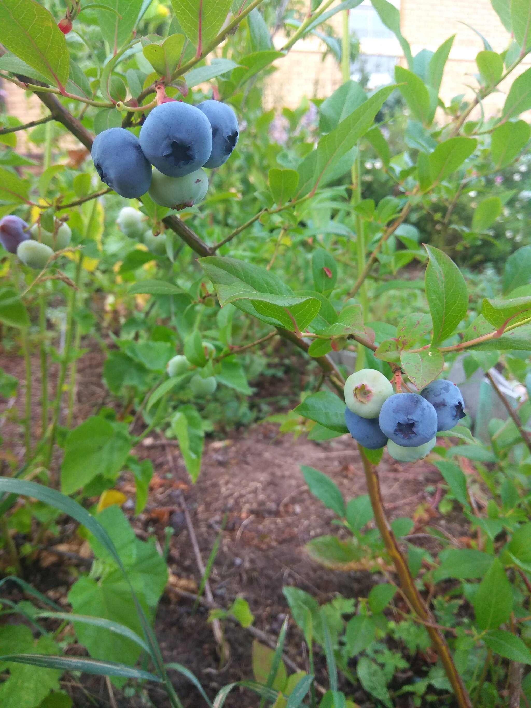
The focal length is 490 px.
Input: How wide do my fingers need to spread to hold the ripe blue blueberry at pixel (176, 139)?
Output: 15 mm
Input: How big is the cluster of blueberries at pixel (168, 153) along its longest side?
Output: 31 mm
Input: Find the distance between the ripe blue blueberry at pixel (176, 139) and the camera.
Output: 99 mm
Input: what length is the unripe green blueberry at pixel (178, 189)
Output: 14 mm
